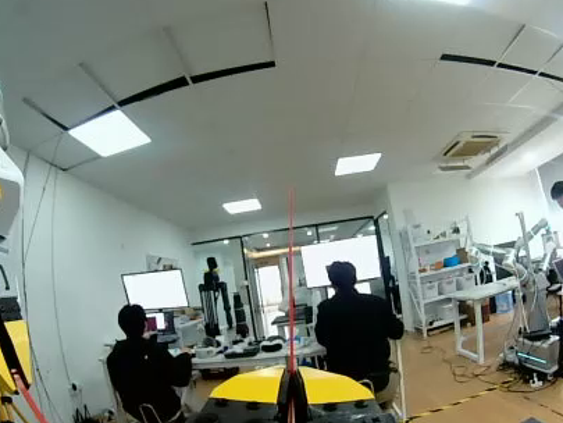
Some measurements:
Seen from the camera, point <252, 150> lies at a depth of 3.174 metres.
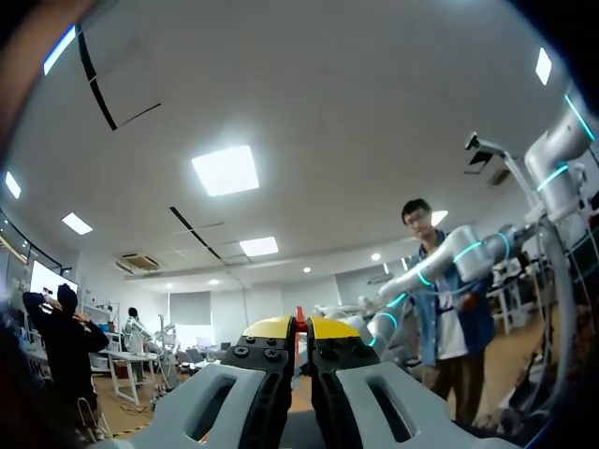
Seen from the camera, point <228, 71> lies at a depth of 0.968 metres.
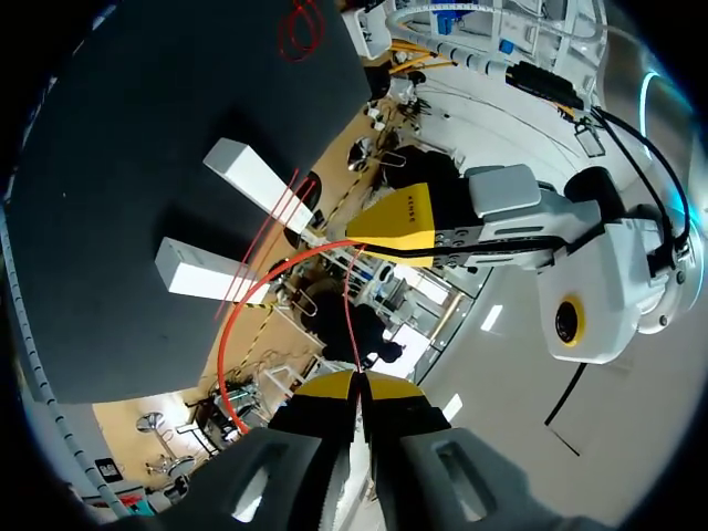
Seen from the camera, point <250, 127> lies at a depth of 0.379 metres.
